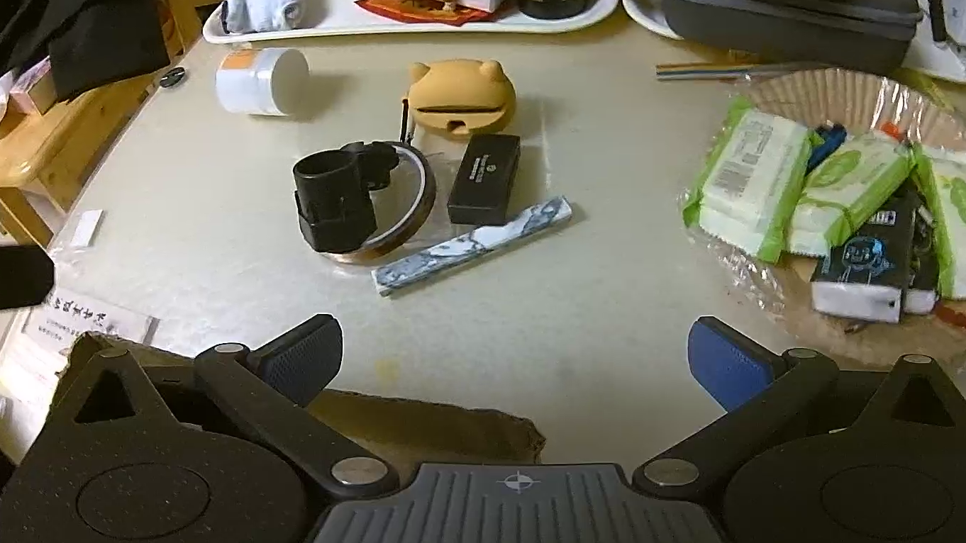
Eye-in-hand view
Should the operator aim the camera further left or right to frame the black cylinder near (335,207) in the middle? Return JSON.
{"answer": "left"}
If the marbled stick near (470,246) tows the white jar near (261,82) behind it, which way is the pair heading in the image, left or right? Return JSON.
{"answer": "right"}
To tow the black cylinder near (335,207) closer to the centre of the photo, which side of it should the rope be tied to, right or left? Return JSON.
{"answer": "right"}
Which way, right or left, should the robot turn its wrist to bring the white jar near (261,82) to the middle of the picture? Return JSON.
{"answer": "left"}
